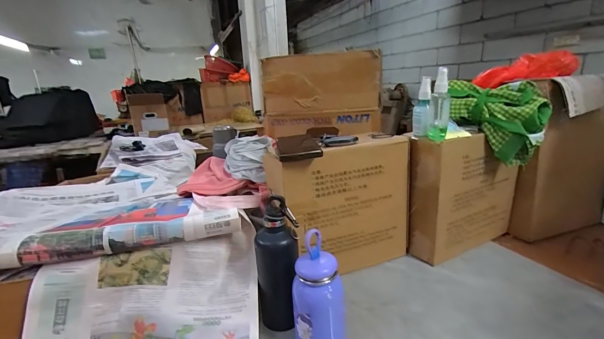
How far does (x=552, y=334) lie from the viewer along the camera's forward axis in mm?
481

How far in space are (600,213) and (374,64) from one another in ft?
2.448

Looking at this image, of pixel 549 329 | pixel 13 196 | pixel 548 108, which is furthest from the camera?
pixel 13 196

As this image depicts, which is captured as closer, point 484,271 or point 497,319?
point 497,319

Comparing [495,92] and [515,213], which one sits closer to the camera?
[495,92]

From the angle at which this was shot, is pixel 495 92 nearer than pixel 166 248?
No

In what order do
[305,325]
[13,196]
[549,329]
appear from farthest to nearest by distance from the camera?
[13,196], [549,329], [305,325]

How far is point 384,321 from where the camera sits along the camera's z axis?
53.3 cm

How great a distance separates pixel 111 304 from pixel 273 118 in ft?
1.894

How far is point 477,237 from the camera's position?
28.64 inches

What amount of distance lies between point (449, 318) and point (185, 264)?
46.8cm

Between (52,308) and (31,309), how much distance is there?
0.025 meters

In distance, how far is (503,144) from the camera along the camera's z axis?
635 millimetres

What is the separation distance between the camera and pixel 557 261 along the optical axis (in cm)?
74.0

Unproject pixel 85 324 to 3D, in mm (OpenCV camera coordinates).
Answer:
(-334, 240, 473)

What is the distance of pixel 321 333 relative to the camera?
44.1 centimetres

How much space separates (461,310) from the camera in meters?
0.545

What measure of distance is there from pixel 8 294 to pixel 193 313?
0.856 ft

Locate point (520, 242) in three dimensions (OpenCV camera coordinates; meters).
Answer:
(0.557, 0.186, 0.782)

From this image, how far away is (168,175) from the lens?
996 millimetres

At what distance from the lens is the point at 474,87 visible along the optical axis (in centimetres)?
70.2

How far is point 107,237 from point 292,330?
32.9 centimetres

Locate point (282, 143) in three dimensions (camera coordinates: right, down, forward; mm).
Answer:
(-45, -60, 699)
